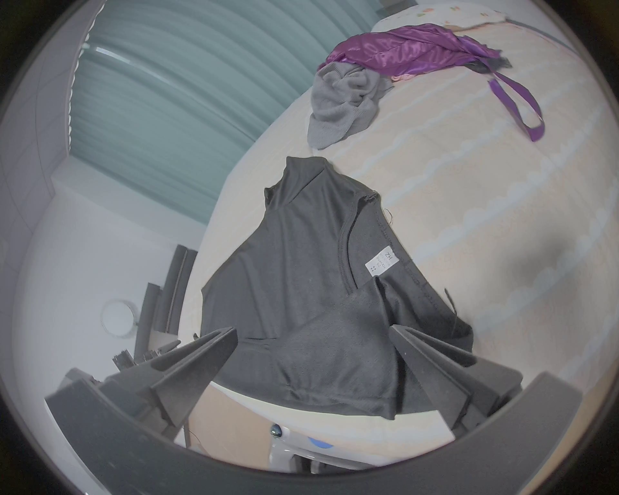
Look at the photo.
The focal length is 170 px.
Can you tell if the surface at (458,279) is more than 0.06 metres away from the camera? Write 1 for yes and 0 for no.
1
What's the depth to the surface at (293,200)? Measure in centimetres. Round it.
32
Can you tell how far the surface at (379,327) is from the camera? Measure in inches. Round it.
5
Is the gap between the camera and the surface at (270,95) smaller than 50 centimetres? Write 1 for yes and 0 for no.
0
